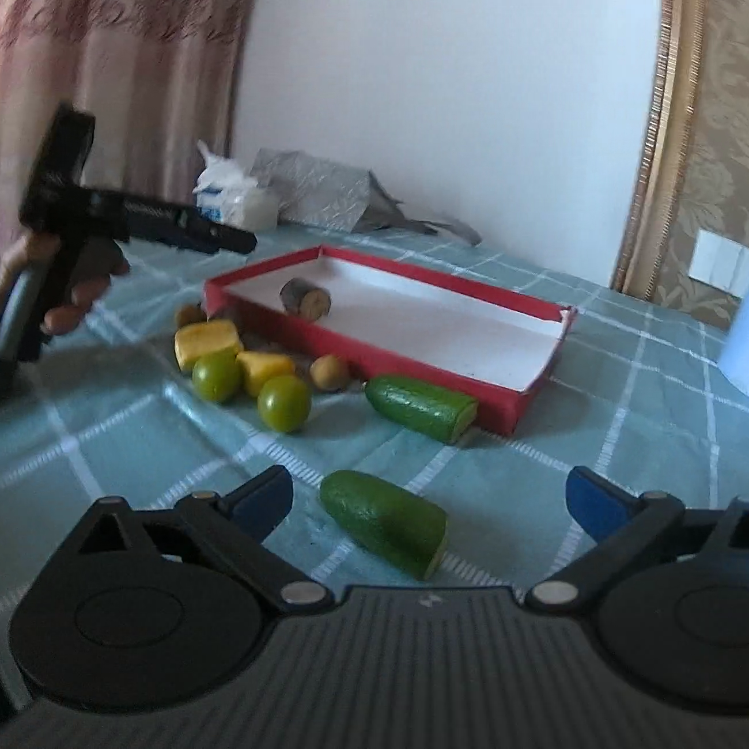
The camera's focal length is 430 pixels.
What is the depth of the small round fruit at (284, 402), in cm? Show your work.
Actual span: about 3.5 cm
Opposite edges: (284, 375), (284, 432)
Span in pixels = 432 - 375 = 57 px
Depth = focal length * actual span / span in pixels = 430 * 3.5 / 57 = 26.4 cm
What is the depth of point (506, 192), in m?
0.860
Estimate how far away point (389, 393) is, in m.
0.274
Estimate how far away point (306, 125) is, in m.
1.046
